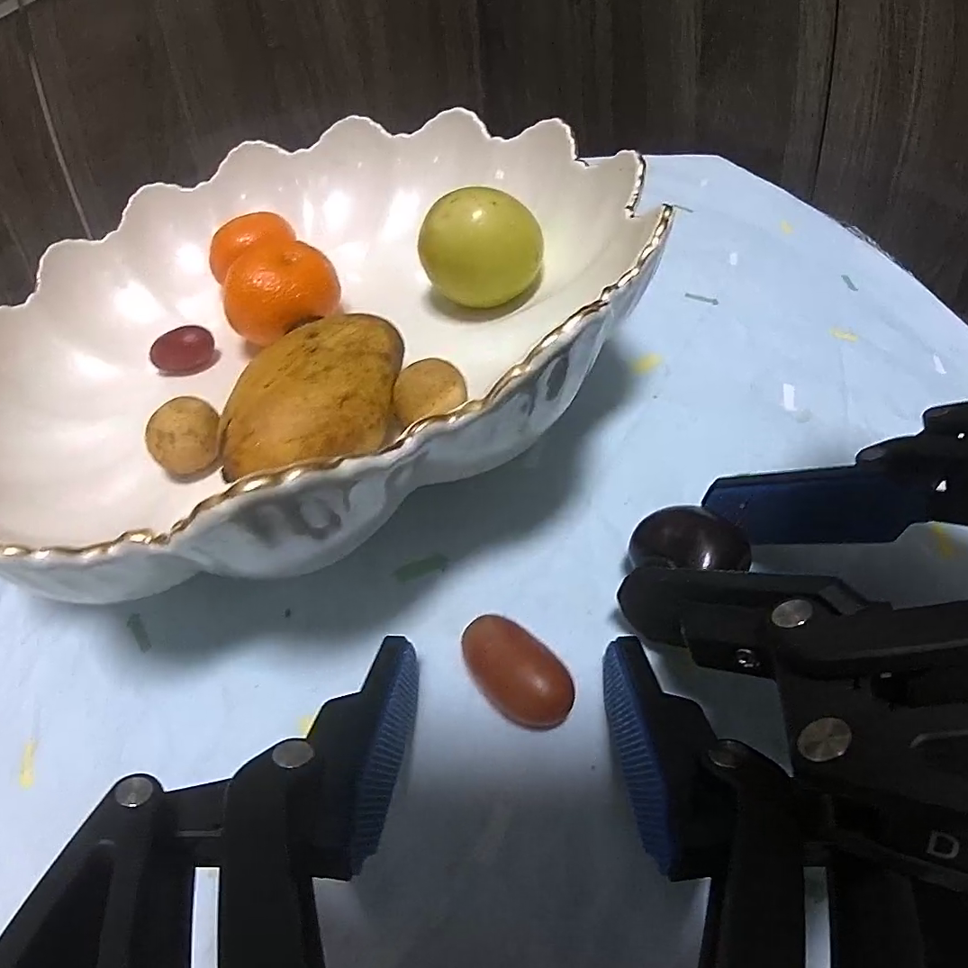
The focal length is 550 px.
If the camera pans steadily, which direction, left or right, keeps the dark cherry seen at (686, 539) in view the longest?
right

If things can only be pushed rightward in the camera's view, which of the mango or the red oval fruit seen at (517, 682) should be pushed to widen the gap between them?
the red oval fruit

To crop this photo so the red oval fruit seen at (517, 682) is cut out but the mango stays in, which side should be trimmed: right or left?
right

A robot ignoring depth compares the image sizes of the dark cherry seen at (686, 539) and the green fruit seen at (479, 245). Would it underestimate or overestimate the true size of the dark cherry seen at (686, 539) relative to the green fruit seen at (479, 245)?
overestimate

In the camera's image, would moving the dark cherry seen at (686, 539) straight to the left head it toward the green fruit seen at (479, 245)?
yes

